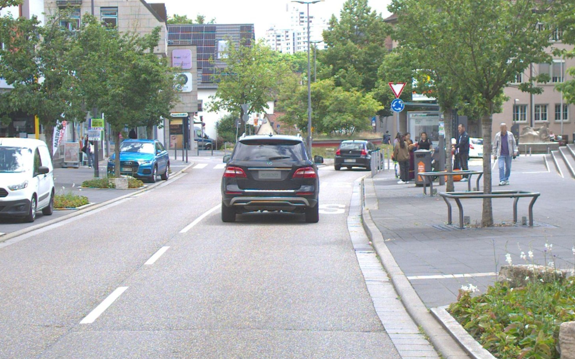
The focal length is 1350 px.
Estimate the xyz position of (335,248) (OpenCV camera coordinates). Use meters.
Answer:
(0.73, 1.03, 20.56)

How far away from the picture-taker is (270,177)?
25.5 metres

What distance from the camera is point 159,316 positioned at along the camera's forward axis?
1259 centimetres

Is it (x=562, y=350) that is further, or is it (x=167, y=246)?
(x=167, y=246)

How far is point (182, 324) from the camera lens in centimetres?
1181

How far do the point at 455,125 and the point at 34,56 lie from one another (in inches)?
496

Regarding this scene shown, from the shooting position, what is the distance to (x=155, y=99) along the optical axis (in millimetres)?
46322

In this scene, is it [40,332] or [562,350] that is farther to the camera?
[40,332]

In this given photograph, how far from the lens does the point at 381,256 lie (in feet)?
61.6

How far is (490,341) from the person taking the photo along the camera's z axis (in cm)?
1050

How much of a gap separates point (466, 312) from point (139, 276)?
5647 mm

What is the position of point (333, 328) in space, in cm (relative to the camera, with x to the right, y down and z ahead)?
(40, 128, 1174)

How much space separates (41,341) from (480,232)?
38.8ft

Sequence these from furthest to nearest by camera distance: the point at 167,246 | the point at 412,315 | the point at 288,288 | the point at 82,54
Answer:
the point at 82,54
the point at 167,246
the point at 288,288
the point at 412,315

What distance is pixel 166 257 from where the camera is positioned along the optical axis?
18.9 m

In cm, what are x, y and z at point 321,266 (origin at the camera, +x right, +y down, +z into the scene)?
(44, 112, 1751)

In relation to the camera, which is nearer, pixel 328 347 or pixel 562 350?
pixel 562 350

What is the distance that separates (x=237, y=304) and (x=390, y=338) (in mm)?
2594

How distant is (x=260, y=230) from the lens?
24.3 m

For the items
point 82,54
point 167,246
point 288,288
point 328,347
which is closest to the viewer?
point 328,347

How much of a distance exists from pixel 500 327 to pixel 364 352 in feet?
3.46

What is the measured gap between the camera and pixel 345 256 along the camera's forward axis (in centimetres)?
1873

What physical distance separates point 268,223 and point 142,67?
20675mm
